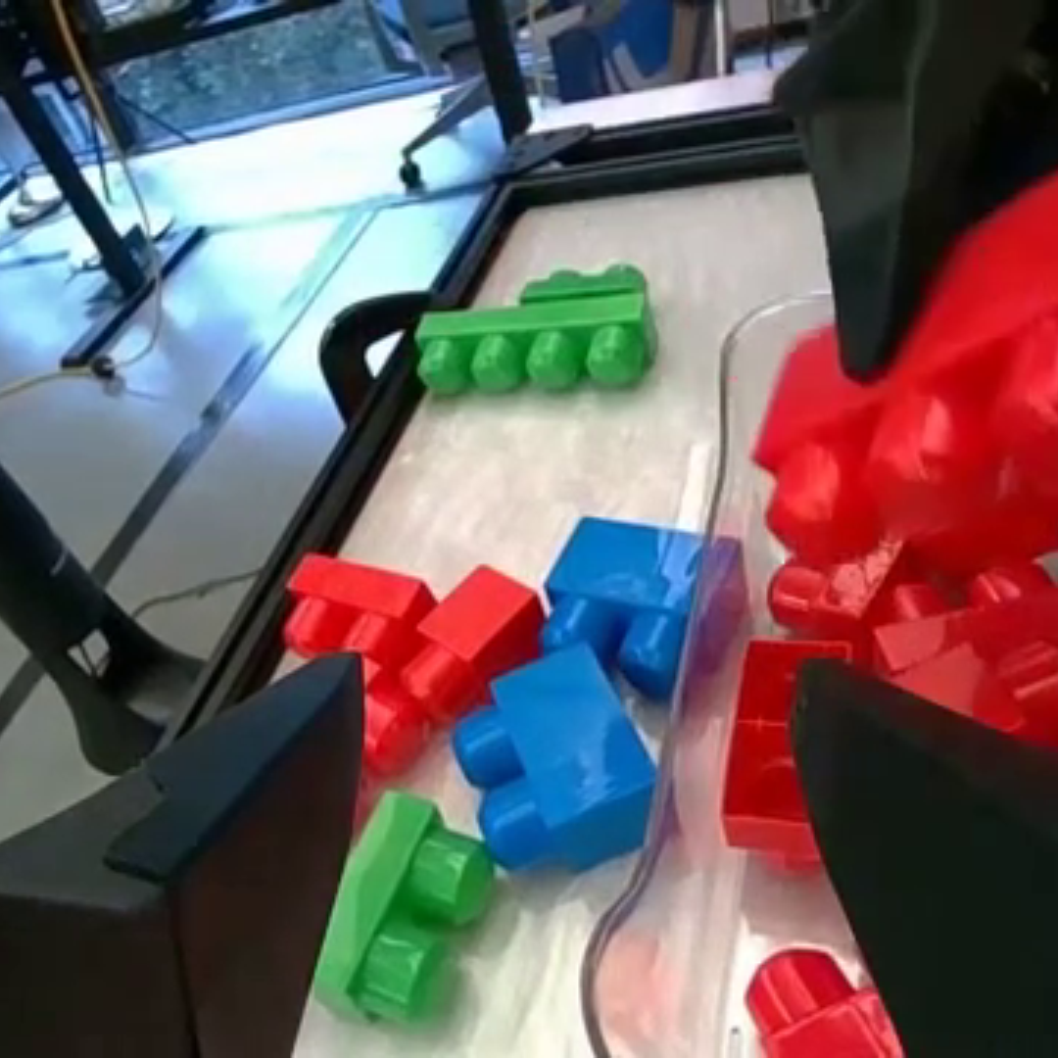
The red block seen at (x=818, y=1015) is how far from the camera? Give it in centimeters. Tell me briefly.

About 23.2 cm from the camera.

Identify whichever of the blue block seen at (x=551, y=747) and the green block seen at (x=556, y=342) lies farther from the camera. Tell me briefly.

Farther: the green block

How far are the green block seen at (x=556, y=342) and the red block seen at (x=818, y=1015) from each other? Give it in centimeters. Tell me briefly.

About 33.2 cm.

